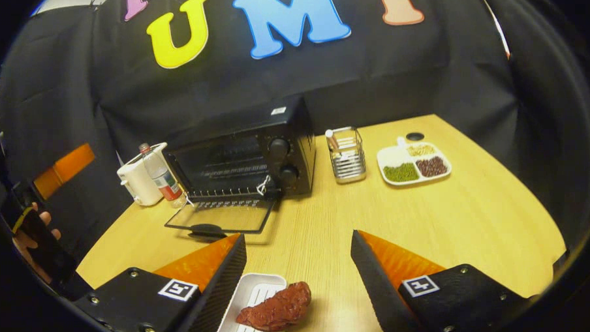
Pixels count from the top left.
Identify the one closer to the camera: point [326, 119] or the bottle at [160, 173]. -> the bottle at [160, 173]
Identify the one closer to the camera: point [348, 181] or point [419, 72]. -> point [348, 181]
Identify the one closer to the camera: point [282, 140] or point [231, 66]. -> point [282, 140]
